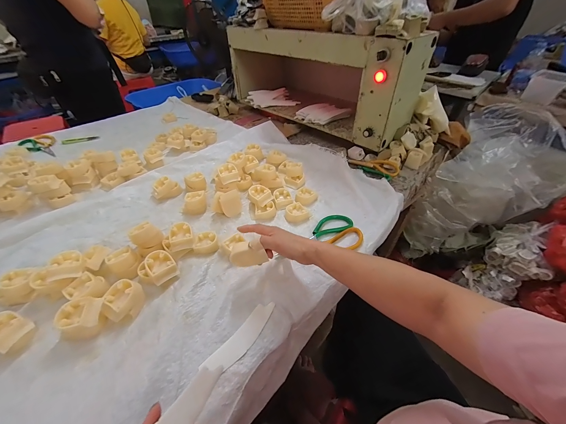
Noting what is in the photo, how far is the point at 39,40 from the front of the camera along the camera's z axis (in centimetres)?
94.9

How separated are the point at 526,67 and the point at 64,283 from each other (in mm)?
1901

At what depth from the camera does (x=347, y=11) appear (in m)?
0.602

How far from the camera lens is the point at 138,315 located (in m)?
0.419

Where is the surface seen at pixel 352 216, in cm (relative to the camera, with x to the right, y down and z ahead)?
(16.8, 1.1, 58.6)

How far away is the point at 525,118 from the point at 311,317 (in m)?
1.156

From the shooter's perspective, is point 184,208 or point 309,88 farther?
point 309,88

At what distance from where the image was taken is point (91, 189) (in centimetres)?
68.2

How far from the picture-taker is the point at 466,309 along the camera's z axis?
252 mm

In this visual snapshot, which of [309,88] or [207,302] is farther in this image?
[309,88]

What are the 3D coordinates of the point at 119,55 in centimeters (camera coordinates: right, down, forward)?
(-140.8, -135.0, 208.1)

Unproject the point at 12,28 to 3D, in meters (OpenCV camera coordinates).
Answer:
(-1.137, -0.772, 1.012)

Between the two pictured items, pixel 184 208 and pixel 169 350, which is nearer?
pixel 169 350

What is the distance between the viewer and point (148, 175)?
70.0cm

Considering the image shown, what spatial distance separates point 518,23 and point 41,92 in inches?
92.10

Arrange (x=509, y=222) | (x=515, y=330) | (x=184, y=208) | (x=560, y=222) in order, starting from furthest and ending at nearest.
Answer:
(x=509, y=222) → (x=560, y=222) → (x=184, y=208) → (x=515, y=330)

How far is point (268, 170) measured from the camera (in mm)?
638

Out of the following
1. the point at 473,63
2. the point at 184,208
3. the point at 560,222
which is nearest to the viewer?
the point at 184,208

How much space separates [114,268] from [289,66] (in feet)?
4.088

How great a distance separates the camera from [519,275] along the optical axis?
3.034ft

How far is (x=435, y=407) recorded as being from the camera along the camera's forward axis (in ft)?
1.007

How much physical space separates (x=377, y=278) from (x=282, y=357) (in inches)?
8.24

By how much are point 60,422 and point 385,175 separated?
78.8 centimetres
